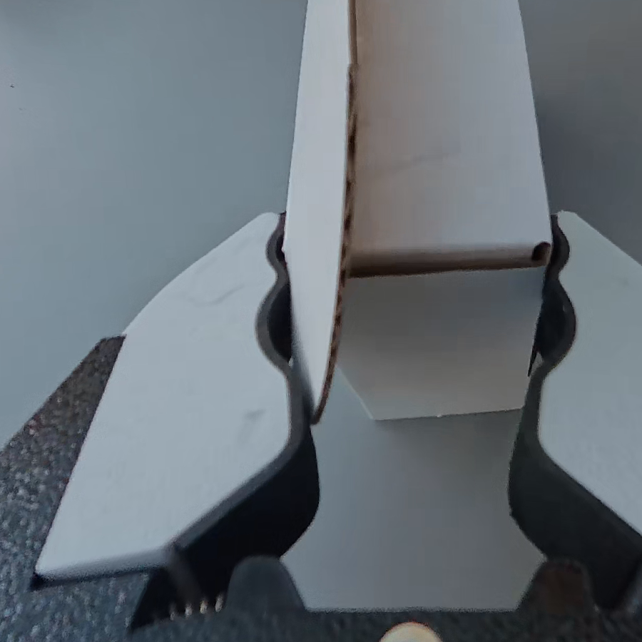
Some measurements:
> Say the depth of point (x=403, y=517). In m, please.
Looks like 0.188 metres.
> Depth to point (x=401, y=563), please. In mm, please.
The camera is 183 millimetres from point (x=401, y=563).
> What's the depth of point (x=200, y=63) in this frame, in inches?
Roughly 11.8 inches.
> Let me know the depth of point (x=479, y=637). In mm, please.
52 millimetres.
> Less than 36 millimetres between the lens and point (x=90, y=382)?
No
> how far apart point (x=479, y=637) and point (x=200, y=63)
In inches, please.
The distance is about 12.0 inches.
